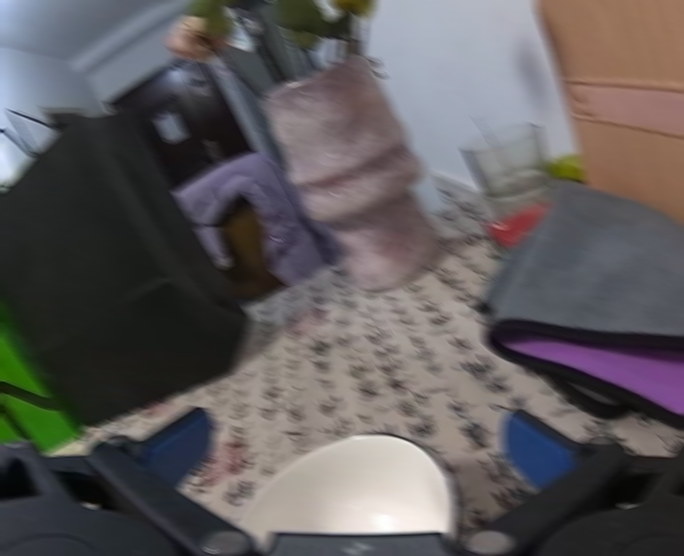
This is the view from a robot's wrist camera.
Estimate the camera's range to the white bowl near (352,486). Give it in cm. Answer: 22.5
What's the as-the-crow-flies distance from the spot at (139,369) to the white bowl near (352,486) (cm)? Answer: 36.9
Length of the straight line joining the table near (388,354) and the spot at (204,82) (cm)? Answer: 478.0
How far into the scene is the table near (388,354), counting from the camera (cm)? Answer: 39.0
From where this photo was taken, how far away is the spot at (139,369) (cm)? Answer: 49.4
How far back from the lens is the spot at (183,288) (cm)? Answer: 46.6
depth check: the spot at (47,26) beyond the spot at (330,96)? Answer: yes
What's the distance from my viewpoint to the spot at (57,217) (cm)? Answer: 42.5
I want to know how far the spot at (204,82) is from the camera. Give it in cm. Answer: 434.8
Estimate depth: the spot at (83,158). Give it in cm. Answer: 39.8
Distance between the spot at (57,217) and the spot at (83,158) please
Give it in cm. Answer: 8.0
